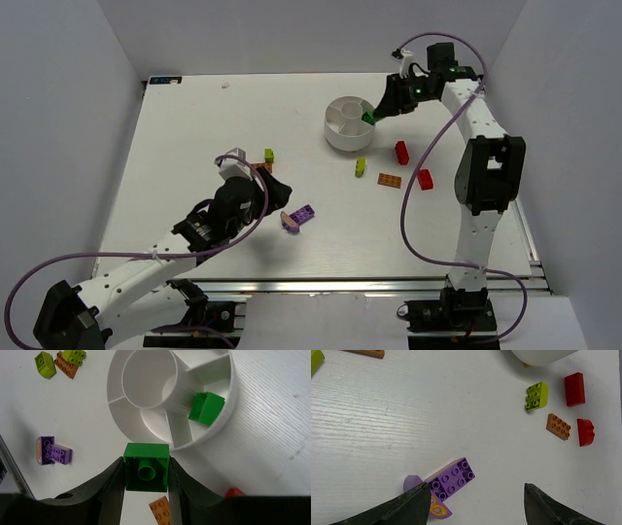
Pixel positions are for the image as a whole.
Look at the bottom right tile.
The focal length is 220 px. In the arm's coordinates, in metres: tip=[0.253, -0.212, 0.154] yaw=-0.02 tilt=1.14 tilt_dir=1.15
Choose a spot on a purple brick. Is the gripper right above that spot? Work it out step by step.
Purple brick: pixel (453, 478)
Where the gripper would land: (403, 487)
Gap right in the image ≈ 0.054 m
Gap up in the image ≈ 0.011 m
Image right, in the arm's axes = (cos(yaw), sin(yaw)) = (cos(-0.02), sin(-0.02)) = (1.000, -0.020)
Image up, in the arm's axes = (-sin(yaw), cos(yaw)) = (0.020, 1.000)
Move = gap right * image right + gap up * image up = 0.054 * (1.000, -0.020) + 0.011 * (0.020, 1.000) = (0.054, 0.010) m
Target = tip + move = (0.253, -0.212) + (0.054, 0.010) = (0.307, -0.202) m
Length of the move = sqrt(0.054^2 + 0.010^2) = 0.055 m
Lined up (within 0.02 m)? 0.055 >= 0.02, so no
